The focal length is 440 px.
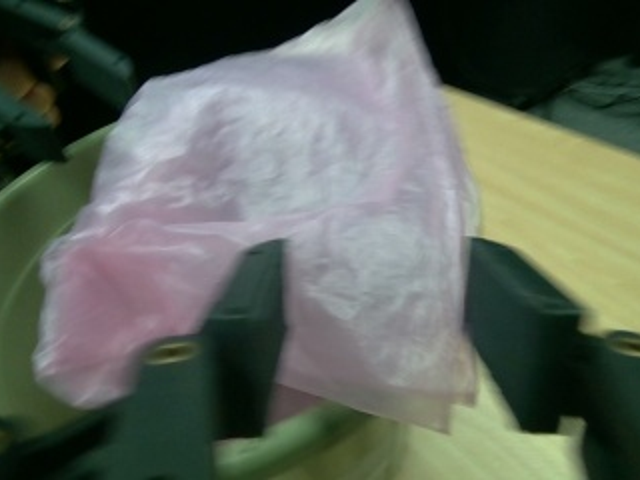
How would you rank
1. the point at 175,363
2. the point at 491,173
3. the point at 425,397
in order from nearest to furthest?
1. the point at 175,363
2. the point at 425,397
3. the point at 491,173

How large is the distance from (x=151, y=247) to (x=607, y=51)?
2.36 metres

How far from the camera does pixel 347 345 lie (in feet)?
0.33

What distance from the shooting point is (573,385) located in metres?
0.07

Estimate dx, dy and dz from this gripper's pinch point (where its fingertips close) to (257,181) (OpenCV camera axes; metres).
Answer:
(-0.037, -0.029, 0.053)

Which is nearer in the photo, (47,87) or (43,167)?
(43,167)

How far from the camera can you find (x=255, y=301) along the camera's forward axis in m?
0.08

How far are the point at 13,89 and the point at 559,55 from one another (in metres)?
1.82

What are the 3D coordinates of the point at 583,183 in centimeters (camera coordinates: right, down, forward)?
(27.8, -6.0, 44.5)

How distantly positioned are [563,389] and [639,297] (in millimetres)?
346

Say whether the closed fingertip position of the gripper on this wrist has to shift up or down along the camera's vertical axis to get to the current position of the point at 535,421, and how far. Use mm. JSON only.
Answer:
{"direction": "down", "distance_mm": 25}

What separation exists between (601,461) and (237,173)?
14.1cm

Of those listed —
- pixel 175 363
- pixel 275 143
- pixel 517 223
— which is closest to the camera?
pixel 175 363

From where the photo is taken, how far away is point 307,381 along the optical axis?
10.4cm

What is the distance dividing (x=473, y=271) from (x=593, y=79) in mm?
2208

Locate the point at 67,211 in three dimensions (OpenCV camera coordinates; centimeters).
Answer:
(-13.6, -1.6, 23.9)

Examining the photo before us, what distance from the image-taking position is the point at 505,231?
16.23 inches

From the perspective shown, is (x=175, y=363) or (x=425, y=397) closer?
(x=175, y=363)

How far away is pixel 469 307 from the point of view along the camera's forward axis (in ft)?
0.32

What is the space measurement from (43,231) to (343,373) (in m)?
0.20

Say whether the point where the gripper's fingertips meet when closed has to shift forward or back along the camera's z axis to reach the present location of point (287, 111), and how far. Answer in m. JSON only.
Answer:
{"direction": "forward", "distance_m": 0.063}

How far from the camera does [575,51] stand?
5.467ft

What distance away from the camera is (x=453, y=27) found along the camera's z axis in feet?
5.08

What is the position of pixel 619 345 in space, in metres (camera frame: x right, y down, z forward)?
(0.047, 0.016, 0.065)

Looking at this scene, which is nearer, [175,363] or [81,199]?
[175,363]

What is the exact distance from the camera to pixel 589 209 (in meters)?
0.42

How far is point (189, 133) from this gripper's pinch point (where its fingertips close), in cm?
10.0
